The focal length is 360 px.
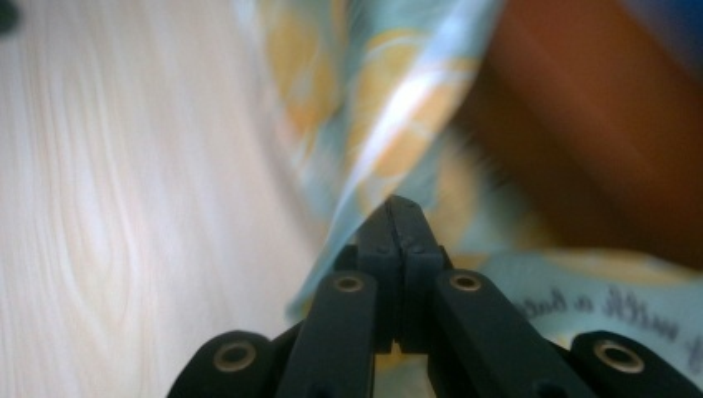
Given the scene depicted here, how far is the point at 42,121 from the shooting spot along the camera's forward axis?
0.168 m

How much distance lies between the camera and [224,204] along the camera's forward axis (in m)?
0.151

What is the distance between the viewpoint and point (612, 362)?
0.052 metres

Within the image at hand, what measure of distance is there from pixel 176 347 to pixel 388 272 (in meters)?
0.108

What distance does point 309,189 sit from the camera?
14.5 cm

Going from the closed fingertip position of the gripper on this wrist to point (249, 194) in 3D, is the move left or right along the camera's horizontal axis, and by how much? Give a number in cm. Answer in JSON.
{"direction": "left", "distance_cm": 5.1}

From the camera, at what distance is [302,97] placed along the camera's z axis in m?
0.151

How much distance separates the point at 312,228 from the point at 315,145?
0.033m

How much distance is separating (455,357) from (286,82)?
132mm

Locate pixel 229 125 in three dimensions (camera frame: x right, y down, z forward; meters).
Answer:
(-0.053, -0.032, 0.158)

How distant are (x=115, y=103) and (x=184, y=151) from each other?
44mm

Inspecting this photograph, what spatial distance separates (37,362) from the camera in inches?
5.75

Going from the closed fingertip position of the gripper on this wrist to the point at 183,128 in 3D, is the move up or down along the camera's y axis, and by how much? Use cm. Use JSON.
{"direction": "up", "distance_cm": 3.8}

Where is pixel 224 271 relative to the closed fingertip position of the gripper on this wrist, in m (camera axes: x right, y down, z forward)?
(-0.060, 0.023, 0.033)

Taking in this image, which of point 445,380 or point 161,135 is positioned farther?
point 161,135

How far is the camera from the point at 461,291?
2.62 inches

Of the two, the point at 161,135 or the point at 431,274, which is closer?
the point at 431,274

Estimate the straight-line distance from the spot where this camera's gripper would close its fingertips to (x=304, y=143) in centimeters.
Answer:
5.4

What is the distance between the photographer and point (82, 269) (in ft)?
0.498

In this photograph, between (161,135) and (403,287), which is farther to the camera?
(161,135)

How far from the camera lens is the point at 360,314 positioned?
0.199 ft

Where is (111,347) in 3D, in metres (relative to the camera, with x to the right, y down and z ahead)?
(-0.096, 0.060, 0.144)

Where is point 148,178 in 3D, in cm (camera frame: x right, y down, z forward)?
(-8.9, -0.9, 15.7)

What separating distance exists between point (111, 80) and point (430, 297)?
17.8 centimetres

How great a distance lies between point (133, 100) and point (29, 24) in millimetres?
75
